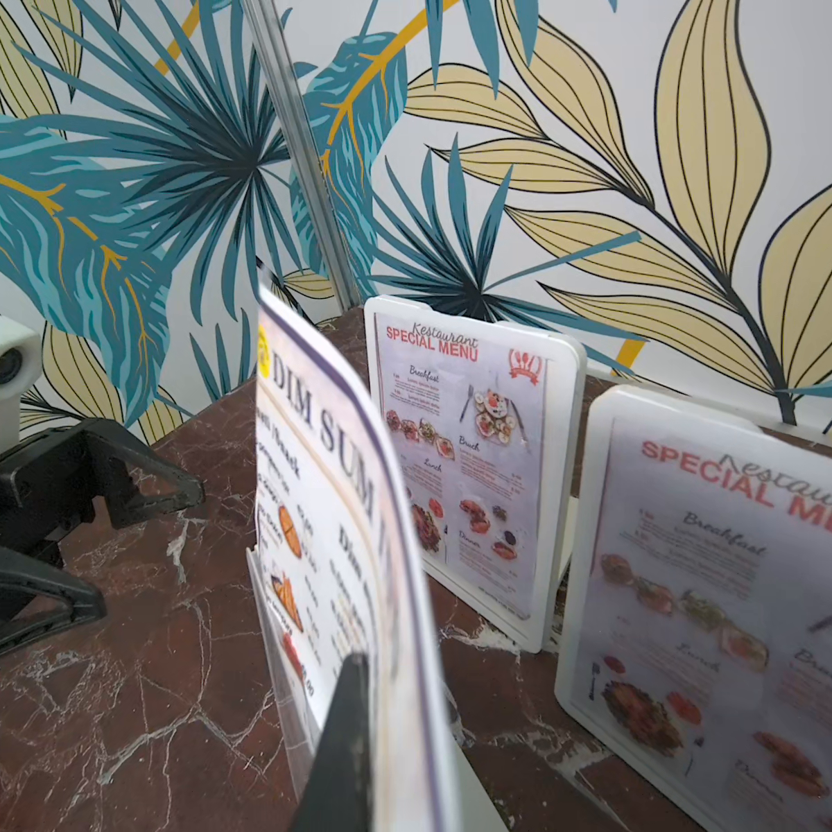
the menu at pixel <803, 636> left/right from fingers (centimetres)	16.6 to the right
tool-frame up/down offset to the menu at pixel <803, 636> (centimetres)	6.4 down
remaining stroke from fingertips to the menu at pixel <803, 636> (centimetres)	6.2
